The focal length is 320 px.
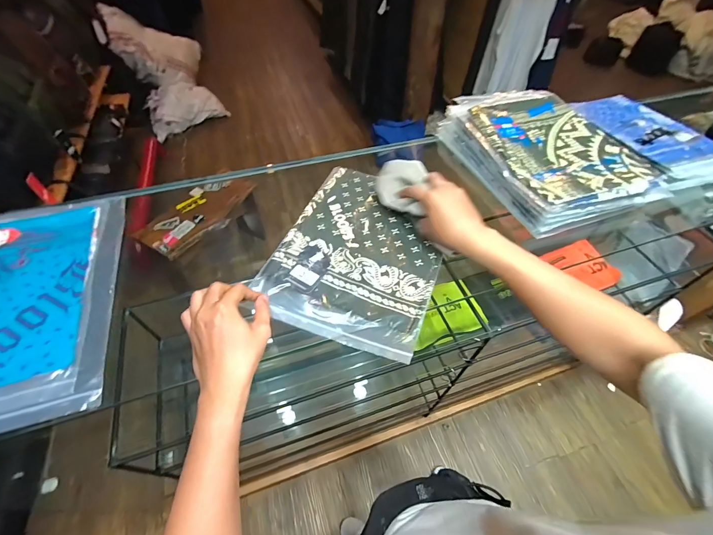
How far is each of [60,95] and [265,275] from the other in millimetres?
1922

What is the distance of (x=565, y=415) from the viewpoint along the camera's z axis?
146.0 centimetres

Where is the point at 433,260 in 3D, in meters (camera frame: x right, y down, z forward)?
(0.119, -0.011, 0.499)

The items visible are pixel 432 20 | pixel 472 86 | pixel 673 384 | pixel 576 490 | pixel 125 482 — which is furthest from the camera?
pixel 472 86

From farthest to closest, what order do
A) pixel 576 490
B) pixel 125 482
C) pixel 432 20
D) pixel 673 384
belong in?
pixel 432 20
pixel 576 490
pixel 125 482
pixel 673 384

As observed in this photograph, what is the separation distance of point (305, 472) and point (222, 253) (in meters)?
1.276

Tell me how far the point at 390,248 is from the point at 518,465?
135.1 centimetres

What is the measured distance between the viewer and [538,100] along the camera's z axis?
2.298 feet

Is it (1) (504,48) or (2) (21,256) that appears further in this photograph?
(1) (504,48)

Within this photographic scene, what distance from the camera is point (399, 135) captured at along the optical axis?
7.499 feet

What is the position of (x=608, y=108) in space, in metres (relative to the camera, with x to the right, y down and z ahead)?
(0.603, -0.380, 0.772)

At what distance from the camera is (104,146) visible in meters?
1.770

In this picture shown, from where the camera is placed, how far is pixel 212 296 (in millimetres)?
390

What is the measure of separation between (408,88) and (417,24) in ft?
1.313

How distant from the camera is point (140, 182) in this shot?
7.056ft

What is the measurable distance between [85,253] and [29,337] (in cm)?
13.6

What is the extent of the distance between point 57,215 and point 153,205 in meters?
1.537

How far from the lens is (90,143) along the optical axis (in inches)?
68.18

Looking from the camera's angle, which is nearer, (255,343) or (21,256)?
(255,343)

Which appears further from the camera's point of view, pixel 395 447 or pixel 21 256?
pixel 395 447

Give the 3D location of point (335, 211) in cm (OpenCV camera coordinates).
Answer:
(-3.7, -9.8, 56.2)

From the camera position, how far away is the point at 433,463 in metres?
1.340

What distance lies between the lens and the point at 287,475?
1.270m
